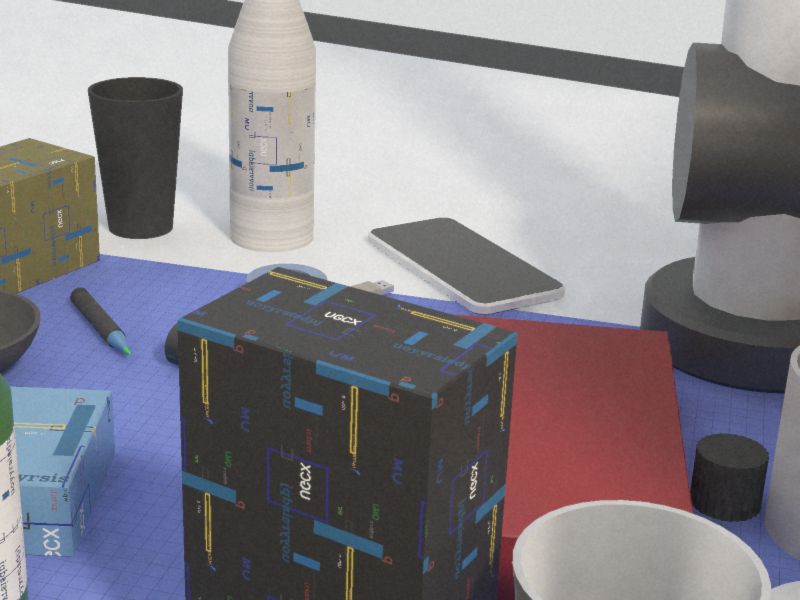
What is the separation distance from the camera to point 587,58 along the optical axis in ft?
17.091

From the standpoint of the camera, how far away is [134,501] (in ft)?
2.230

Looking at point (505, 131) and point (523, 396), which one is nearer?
point (523, 396)

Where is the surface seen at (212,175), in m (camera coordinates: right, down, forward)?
(-0.151, -0.101, 1.133)

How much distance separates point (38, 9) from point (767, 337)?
1.140 metres

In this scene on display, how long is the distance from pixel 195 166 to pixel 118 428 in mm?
445

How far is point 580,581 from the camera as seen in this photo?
52.2cm

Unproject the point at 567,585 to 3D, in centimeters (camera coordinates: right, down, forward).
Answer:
(6.2, 10.6, 52.0)

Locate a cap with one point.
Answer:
(729, 477)

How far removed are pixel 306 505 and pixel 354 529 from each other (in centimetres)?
2.0

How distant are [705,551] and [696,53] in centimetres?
36.9

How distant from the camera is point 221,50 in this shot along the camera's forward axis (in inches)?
59.76

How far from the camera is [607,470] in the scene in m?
0.655

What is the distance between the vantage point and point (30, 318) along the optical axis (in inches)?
31.90

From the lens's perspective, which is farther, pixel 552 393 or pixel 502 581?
pixel 552 393

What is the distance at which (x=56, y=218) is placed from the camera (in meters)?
0.913

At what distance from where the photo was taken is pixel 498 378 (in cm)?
47.8

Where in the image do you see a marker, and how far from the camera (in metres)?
(99, 319), 0.845 metres

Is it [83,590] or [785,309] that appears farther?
[785,309]
